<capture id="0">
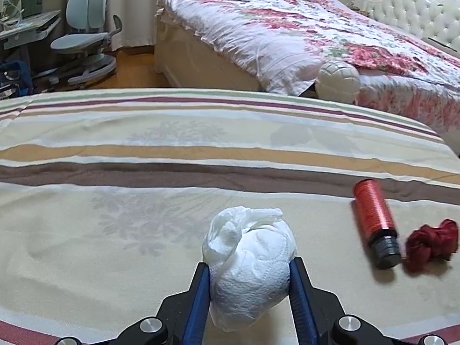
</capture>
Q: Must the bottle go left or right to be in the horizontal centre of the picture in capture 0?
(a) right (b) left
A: b
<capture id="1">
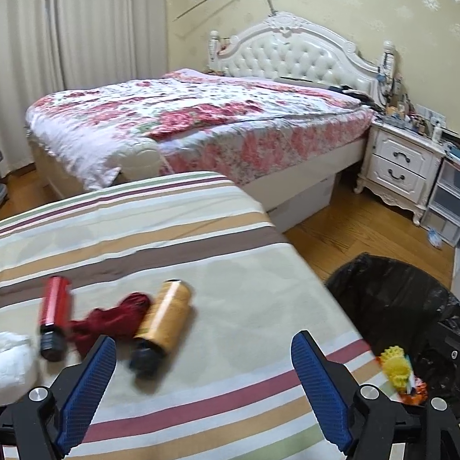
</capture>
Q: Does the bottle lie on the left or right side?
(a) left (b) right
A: a
